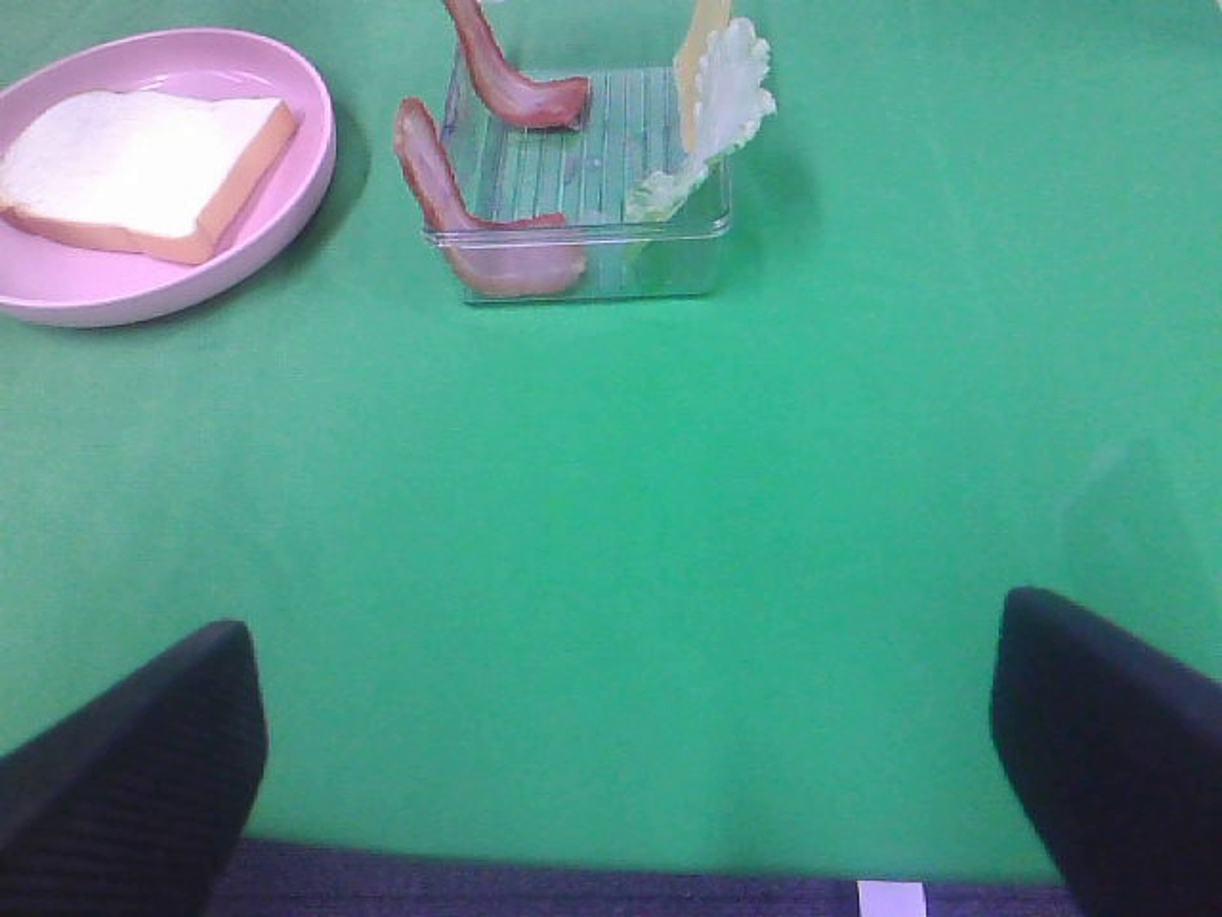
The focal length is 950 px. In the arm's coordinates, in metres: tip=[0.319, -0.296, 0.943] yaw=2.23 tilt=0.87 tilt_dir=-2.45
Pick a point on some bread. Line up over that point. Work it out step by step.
Bread: at (146, 170)
Spot straight below the gripper: (620, 844)
Error right in the image ~ -0.229 m
Error up in the image ~ 0.309 m
Image right, in the arm's axes = (cos(yaw), sin(yaw)) = (cos(2.23), sin(2.23)) = (-0.612, 0.790)
Image up, in the arm's axes = (-sin(yaw), cos(yaw)) = (-0.790, -0.612)
Move = error right * image right + error up * image up = -0.229 * (-0.612, 0.790) + 0.309 * (-0.790, -0.612) = (-0.104, -0.370) m
Target = tip + move = (0.319, -0.296) + (-0.104, -0.370) = (0.215, -0.666) m
Distance to move = sqrt((-0.104)**2 + (-0.370)**2) = 0.384 m
Lined up to begin with (within 0.02 m)? 0.384 >= 0.02, so no
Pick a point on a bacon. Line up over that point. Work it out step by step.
Bacon: at (527, 104)
Spot straight below the gripper: (620, 844)
Error right in the image ~ -0.044 m
Error up in the image ~ 0.362 m
Image right, in the arm's axes = (cos(yaw), sin(yaw)) = (cos(2.23), sin(2.23)) = (-0.612, 0.790)
Image up, in the arm's axes = (-sin(yaw), cos(yaw)) = (-0.790, -0.612)
Move = error right * image right + error up * image up = -0.044 * (-0.612, 0.790) + 0.362 * (-0.790, -0.612) = (-0.259, -0.256) m
Target = tip + move = (0.319, -0.296) + (-0.259, -0.256) = (0.060, -0.552) m
Distance to move = sqrt((-0.259)**2 + (-0.256)**2) = 0.364 m
Lined up to begin with (within 0.02 m)? 0.364 >= 0.02, so no
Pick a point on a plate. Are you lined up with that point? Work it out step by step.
Plate: at (52, 285)
Spot straight below the gripper: (620, 844)
Error right in the image ~ -0.269 m
Error up in the image ~ 0.252 m
Image right, in the arm's axes = (cos(yaw), sin(yaw)) = (cos(2.23), sin(2.23)) = (-0.612, 0.790)
Image up, in the arm's axes = (-sin(yaw), cos(yaw)) = (-0.790, -0.612)
Move = error right * image right + error up * image up = -0.269 * (-0.612, 0.790) + 0.252 * (-0.790, -0.612) = (-0.034, -0.367) m
Target = tip + move = (0.319, -0.296) + (-0.034, -0.367) = (0.285, -0.663) m
Distance to move = sqrt((-0.034)**2 + (-0.367)**2) = 0.369 m
Lined up (within 0.02 m)? 0.369 >= 0.02, so no
